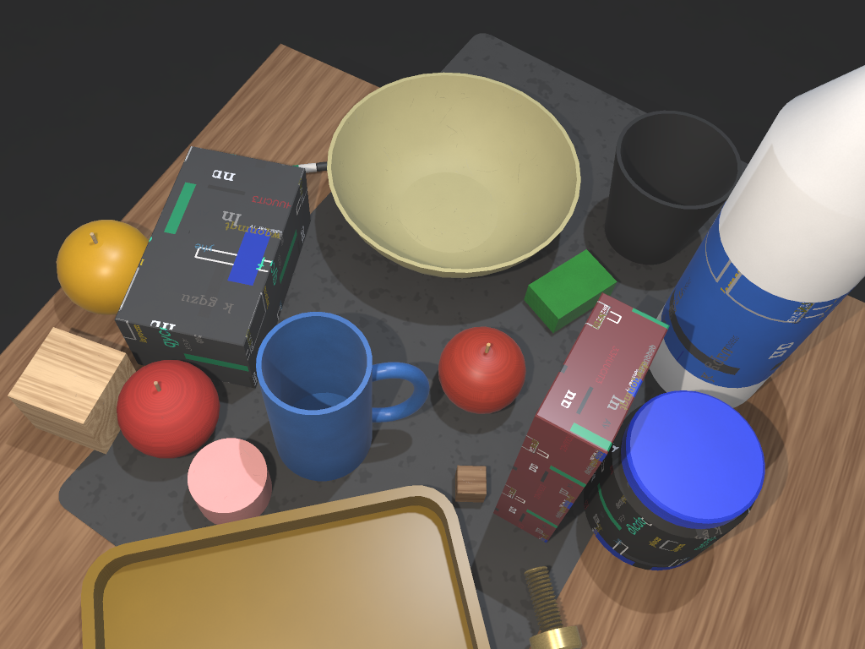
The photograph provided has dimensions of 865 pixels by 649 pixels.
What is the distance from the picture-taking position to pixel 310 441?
511 millimetres

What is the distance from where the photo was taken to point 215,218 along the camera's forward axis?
593mm

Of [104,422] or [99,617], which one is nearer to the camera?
[99,617]

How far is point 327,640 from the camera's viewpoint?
0.52 meters

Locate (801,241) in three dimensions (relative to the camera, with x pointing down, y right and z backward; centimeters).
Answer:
(-4.3, 19.2, -44.3)

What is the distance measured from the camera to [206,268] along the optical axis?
573 mm

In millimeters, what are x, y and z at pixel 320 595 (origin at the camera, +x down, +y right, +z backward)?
(170, -70, -535)

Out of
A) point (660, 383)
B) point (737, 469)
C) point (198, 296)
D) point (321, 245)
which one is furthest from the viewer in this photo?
point (321, 245)

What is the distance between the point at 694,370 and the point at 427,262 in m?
0.21

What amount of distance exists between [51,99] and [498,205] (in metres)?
1.15

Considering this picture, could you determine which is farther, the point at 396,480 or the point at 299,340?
the point at 396,480

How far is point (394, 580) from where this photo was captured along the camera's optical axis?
0.54 metres

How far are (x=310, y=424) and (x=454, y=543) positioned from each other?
12.6cm

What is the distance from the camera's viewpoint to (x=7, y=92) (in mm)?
1522

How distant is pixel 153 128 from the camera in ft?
4.93

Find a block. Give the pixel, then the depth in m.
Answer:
(73, 389), 0.538 m

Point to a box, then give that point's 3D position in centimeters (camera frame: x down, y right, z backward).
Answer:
(579, 416), at (4.6, 7.4, -42.6)

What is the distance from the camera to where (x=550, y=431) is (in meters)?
0.43

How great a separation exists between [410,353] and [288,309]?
0.322 ft
